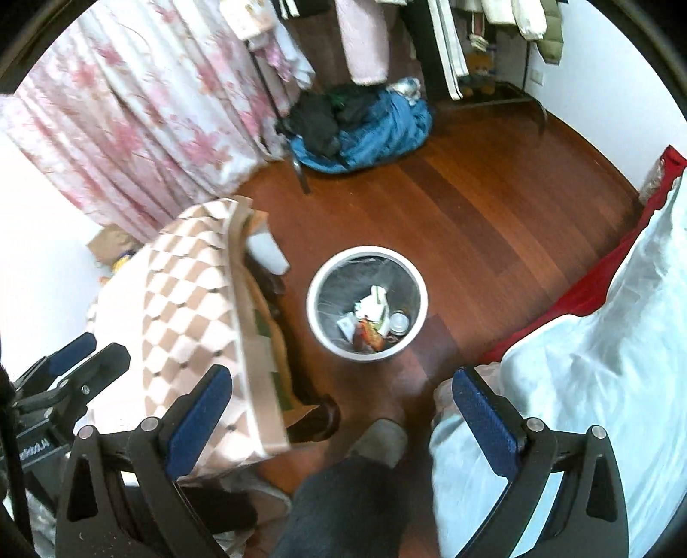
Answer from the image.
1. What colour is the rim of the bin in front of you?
White
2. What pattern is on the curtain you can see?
Pink floral pattern
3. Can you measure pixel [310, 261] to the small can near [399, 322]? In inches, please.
approximately 16.7 in
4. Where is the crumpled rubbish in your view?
The rubbish is inside the round bin on the floor.
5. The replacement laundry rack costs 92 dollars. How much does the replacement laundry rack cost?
The replacement laundry rack costs 92 dollars.
